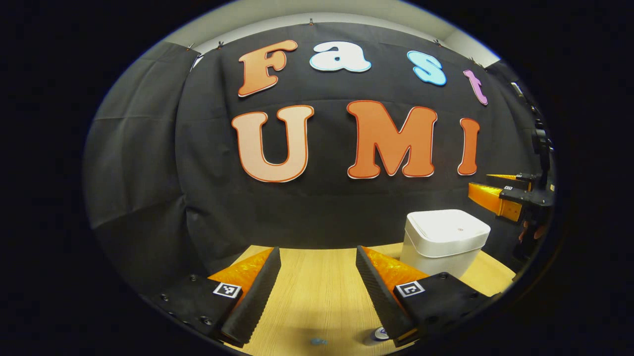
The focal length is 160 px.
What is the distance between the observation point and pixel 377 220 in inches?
22.13

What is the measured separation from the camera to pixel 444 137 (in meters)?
0.453

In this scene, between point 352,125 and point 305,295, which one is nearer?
point 305,295

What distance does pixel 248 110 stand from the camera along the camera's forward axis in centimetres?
48.8

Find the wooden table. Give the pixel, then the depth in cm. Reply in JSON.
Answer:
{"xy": [317, 297], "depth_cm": 33.2}

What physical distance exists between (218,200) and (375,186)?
1.969 feet

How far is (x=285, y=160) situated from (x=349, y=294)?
524 mm

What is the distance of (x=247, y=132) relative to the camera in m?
0.506

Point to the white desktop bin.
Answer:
(446, 242)

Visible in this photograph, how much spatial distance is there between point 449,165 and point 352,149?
1.372ft

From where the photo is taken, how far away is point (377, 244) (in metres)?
0.596

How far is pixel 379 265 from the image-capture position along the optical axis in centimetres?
10.3

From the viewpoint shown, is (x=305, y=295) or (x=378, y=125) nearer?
(x=305, y=295)

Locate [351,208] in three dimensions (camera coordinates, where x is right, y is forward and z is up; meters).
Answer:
(0.125, 0.554, -0.115)

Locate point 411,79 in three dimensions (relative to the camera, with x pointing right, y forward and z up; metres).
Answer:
(0.372, 0.414, 0.452)

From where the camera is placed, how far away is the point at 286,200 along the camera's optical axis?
1.828ft

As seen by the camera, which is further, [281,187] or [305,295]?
[281,187]

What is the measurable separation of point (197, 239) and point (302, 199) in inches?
19.28

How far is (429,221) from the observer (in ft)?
1.114
